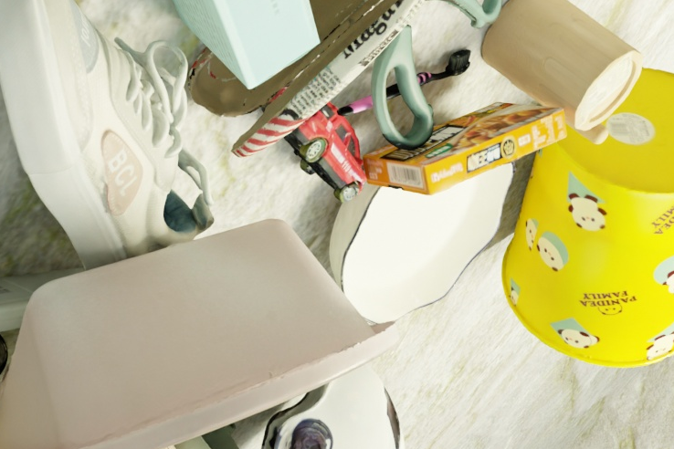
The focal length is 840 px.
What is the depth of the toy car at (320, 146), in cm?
60.8
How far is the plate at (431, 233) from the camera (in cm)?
76.7
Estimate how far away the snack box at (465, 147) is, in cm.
65.6
